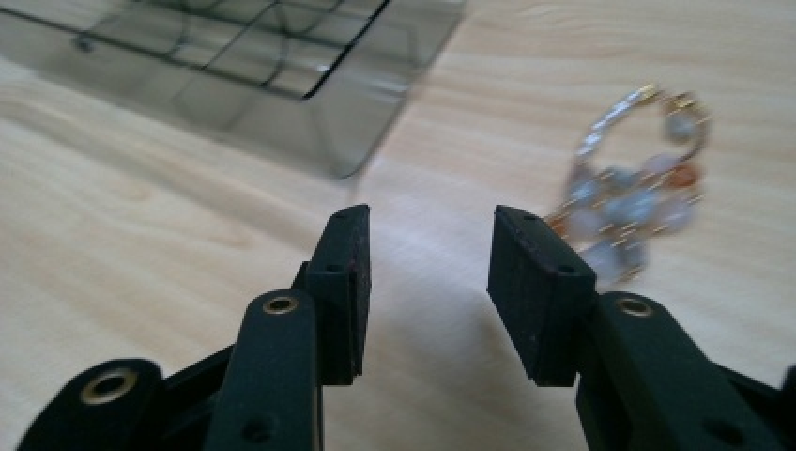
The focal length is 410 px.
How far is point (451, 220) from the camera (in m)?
0.133
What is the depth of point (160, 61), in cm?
12.1
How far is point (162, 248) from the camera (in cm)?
13.9
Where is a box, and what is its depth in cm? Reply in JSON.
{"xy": [282, 76], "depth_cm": 17.9}
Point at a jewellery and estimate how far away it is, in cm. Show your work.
Pixel: (637, 188)
Edge pixels: (588, 134), (684, 227)
Apparent size = √((684 − 588)² + (227 − 134)²) = 134 px
Real size ≈ 4.4 cm
Distance from the camera = focal length × real size ÷ apparent size = 410 × 4.4 ÷ 134 = 13.5 cm
